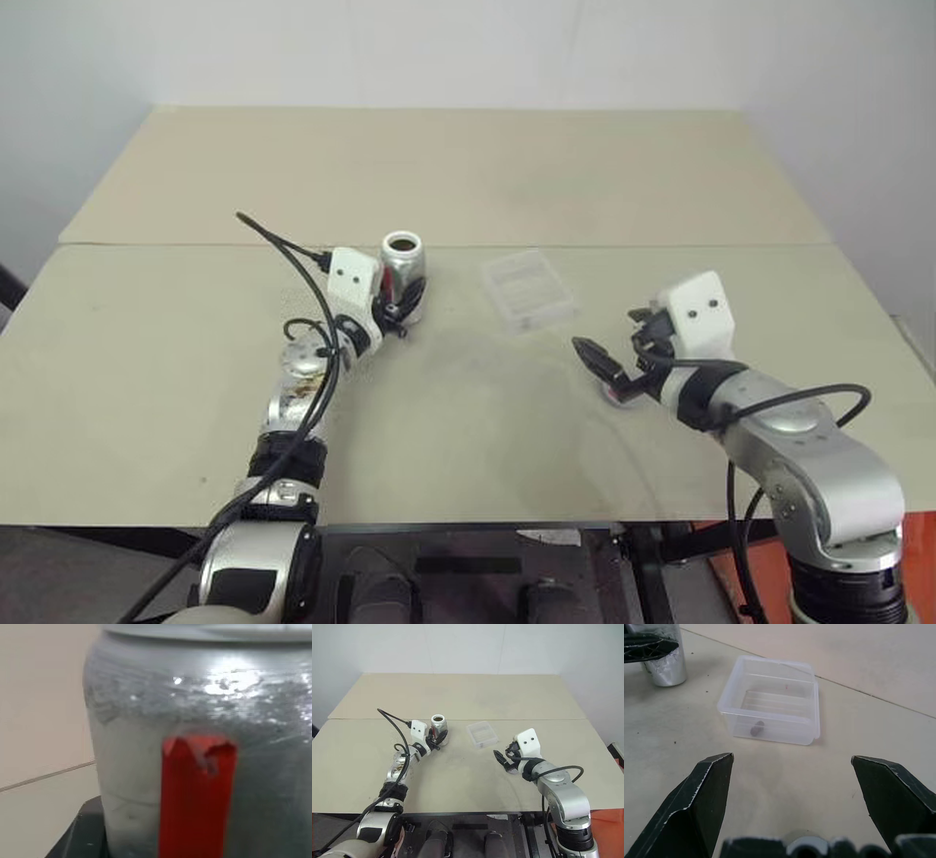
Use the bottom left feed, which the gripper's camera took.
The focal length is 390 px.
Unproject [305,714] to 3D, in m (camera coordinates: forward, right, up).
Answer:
(0.056, 0.022, 0.004)

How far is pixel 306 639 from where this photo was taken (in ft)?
0.185

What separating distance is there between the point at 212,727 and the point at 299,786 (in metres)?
0.016

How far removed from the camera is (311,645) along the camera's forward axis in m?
0.057

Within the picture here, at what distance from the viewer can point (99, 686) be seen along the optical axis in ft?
0.202

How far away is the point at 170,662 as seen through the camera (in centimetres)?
5.7

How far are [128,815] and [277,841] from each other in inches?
0.91

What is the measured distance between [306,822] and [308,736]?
0.043 feet

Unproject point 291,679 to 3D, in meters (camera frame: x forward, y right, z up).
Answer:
(0.056, 0.019, 0.009)

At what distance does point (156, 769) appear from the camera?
58 mm

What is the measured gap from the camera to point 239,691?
55 mm

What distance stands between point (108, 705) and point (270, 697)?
24 millimetres

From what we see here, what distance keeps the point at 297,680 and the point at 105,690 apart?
1.12 inches

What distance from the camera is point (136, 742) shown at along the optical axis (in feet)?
0.191

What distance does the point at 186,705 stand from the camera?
0.056 m

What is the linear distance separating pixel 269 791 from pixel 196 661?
0.070 ft

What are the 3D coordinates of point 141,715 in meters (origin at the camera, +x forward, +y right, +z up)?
(0.057, -0.002, 0.004)

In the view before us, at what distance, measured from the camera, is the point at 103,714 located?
6.1 centimetres
